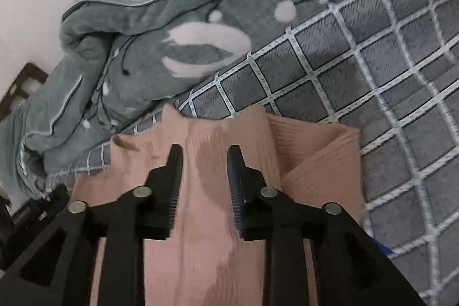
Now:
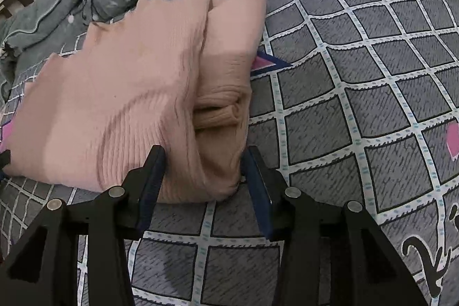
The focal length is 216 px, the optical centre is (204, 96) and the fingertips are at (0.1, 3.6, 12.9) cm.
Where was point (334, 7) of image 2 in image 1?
[445, 142]
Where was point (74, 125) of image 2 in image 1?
out of view
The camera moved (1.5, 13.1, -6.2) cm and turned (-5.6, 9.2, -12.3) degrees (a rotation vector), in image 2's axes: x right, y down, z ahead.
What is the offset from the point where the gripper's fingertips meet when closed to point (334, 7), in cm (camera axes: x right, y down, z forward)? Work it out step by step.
Same point in image 1: (445, 142)
Lens distortion: too large to triangulate
Depth by eye ≈ 15.4 cm
Right of the camera ≈ 11.6 cm
Down from the camera ≈ -7.9 cm
Offset = (right, down, depth) − fingertips = (11.6, -7.9, 15.4) − (0.1, 3.6, 12.9) = (11.5, -11.5, 2.5) cm
Would closing now pinch that exact spot? no
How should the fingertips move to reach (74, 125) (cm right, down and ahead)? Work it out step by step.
Same point in image 1: out of view, so can't triangulate
Depth by eye ≈ 15.3 cm
Right of the camera ≈ -10.7 cm
Down from the camera ≈ 2.3 cm
Offset = (right, down, depth) − fingertips = (-10.7, 2.3, 15.3) − (0.1, 3.6, 12.9) = (-10.8, -1.3, 2.4) cm
Would closing now pinch that exact spot? no
